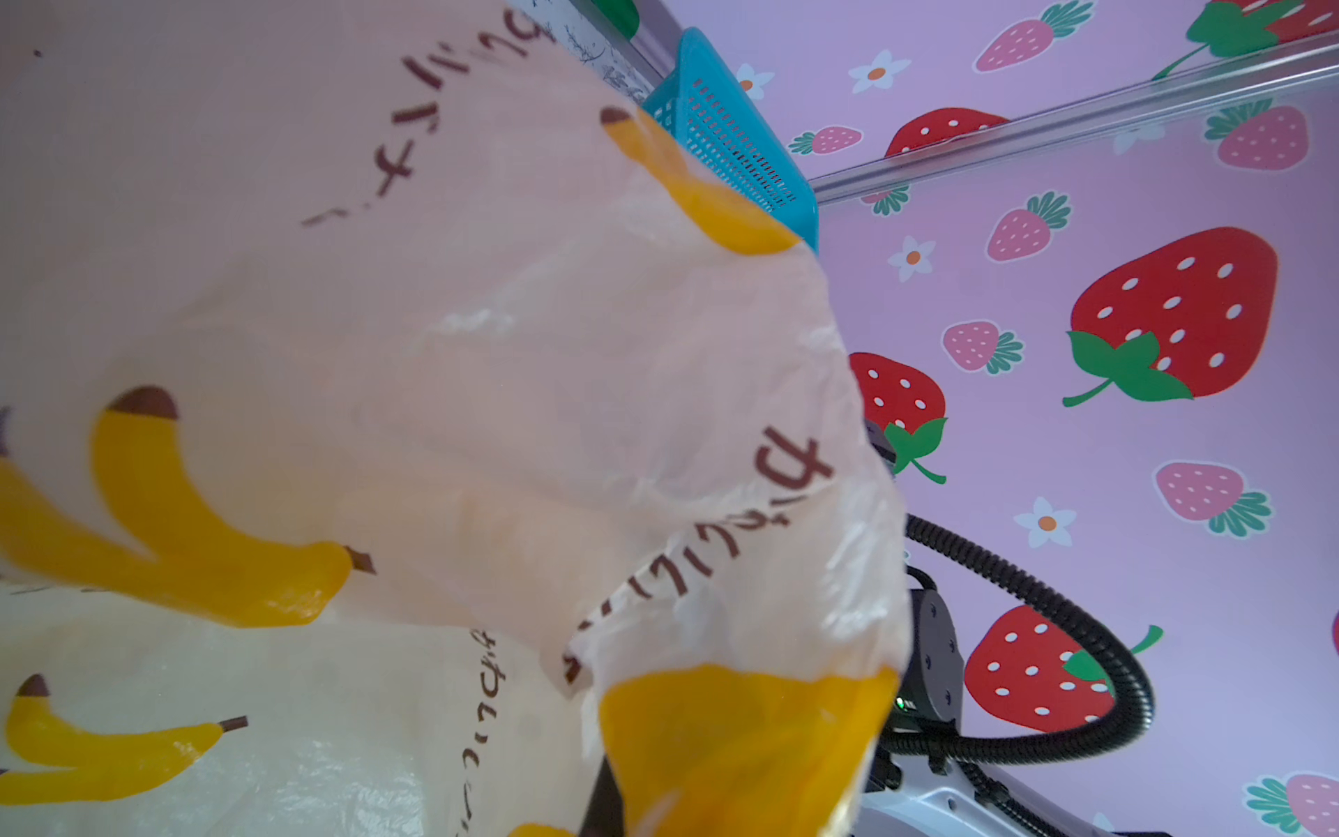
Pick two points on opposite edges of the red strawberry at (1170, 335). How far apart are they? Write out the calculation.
Real size ≈ 17.2 cm
Endpoints: (1165, 246), (1174, 398)
Size in the image = √((1174 - 1165)² + (398 - 246)²) = 152 px
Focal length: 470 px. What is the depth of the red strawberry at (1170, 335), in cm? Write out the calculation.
Distance = focal length · real size / size in the image = 470 · 17.2 / 152 = 53.2 cm
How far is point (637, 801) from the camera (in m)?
0.064
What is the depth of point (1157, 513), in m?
0.568
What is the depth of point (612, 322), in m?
0.061
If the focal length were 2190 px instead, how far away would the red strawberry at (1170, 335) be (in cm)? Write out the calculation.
Distance = focal length · real size / size in the image = 2190 · 17.2 / 152 = 247.8 cm
